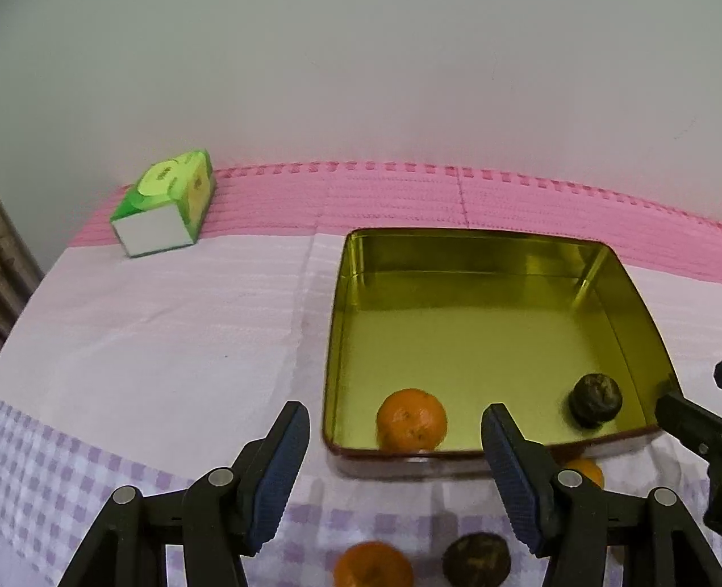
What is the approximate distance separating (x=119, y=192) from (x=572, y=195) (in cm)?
71.1

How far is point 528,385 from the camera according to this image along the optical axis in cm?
22.5

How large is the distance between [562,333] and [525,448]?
0.210 metres

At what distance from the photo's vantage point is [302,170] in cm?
44.3

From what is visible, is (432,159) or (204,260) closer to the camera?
(204,260)

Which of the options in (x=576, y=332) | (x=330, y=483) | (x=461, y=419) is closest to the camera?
(x=330, y=483)

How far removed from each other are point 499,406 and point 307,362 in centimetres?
16.8

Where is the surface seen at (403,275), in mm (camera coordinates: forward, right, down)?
(304, 36, -16)

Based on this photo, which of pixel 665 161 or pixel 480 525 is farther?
pixel 665 161

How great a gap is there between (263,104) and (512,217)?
34.5 centimetres

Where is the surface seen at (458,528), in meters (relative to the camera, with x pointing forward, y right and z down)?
(0.164, 0.054, 0.135)

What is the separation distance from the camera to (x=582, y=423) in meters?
0.198

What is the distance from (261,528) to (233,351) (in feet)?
0.682

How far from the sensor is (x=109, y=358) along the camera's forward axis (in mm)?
258

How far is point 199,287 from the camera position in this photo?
1.020ft

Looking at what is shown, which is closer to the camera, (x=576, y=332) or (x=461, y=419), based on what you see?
(x=461, y=419)

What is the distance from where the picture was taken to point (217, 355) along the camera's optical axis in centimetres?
25.7

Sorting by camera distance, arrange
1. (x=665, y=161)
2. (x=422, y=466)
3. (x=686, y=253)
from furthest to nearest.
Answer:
(x=665, y=161) → (x=686, y=253) → (x=422, y=466)

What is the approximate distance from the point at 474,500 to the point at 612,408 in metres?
0.111

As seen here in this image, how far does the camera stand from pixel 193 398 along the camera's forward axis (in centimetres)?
23.2

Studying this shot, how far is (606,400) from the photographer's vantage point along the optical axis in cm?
18.2

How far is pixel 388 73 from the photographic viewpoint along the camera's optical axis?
14.24 inches

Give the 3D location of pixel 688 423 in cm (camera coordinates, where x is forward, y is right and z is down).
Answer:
(9.2, 13.8, 5.3)
